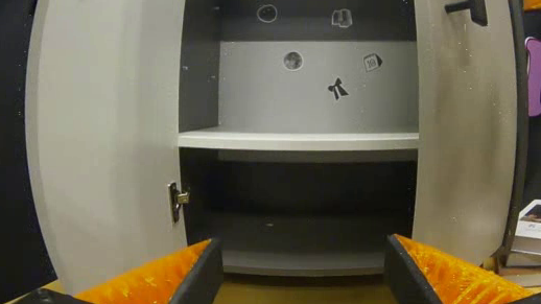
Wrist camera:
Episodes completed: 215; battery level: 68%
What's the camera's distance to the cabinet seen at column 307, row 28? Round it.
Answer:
It's about 63 cm away.
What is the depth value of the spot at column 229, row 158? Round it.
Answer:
69 cm.
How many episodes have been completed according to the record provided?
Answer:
A total of 215 episodes have been completed.
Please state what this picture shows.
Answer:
The picture shows an open, pale-coloured cabinet with two visible compartments, viewed from between the orange and black fingers of a gripper.
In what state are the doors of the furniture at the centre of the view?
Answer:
Wide open
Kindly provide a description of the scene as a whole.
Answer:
A cabinet with pale doors stands open, revealing a white shelf and a dark lower compartment that appears empty. Several small stickers or printed designs, including one shaped like a bow, are visible on the upper interior. Orange and black gripper fingers extend into the lower part of the view, and part of a stack of items is visible at the right edge.
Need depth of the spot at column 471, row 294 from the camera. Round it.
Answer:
Approximately 9 cm.
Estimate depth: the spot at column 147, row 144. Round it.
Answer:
About 34 cm from the camera.
